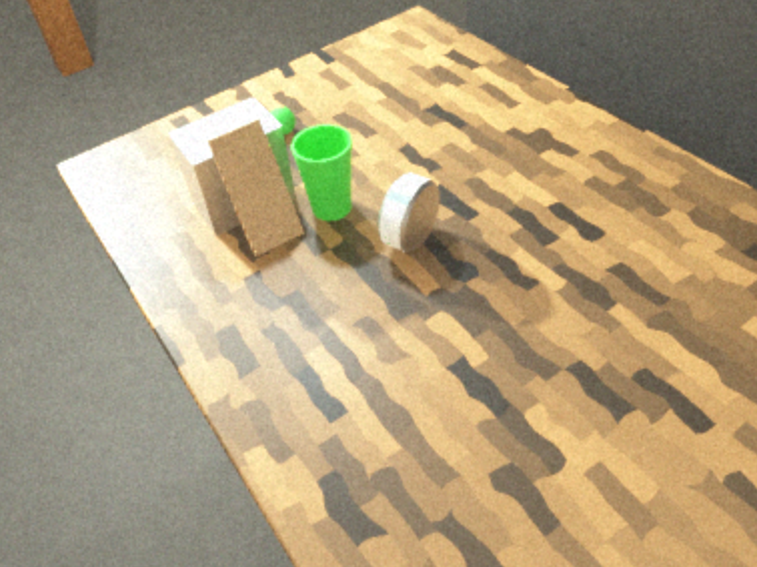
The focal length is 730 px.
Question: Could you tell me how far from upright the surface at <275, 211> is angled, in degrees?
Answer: 28

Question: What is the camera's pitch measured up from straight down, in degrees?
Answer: 42

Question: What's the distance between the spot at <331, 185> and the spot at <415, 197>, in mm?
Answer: 112

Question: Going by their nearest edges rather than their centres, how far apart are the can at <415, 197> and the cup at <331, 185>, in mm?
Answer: 66

